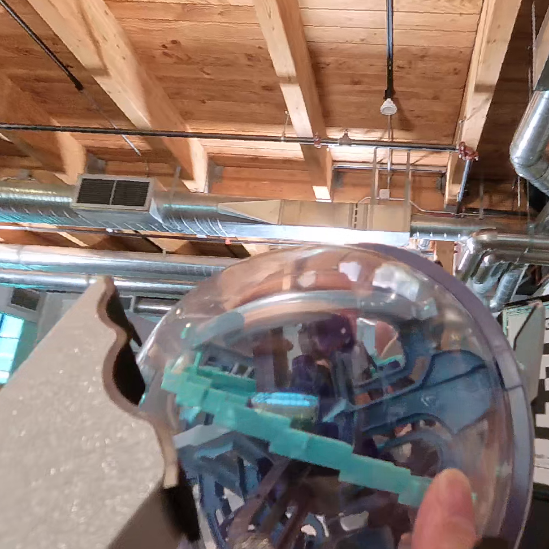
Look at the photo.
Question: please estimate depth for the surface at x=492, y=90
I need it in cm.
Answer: About 272 centimeters.

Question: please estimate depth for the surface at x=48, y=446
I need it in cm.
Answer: About 8 centimeters.

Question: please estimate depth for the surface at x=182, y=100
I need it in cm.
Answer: About 417 centimeters.

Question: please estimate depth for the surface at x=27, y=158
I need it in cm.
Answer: About 564 centimeters.

